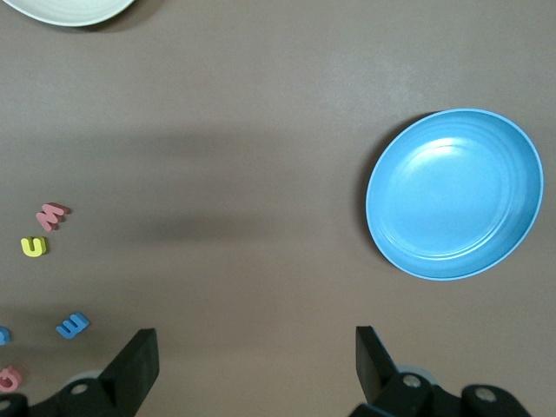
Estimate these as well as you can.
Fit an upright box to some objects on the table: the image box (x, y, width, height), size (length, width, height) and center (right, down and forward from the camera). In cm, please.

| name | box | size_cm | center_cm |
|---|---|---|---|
| blue plate | [366, 109, 177, 172] | [19.0, 19.0, 2.3] | [19.8, -1.3, 38.6] |

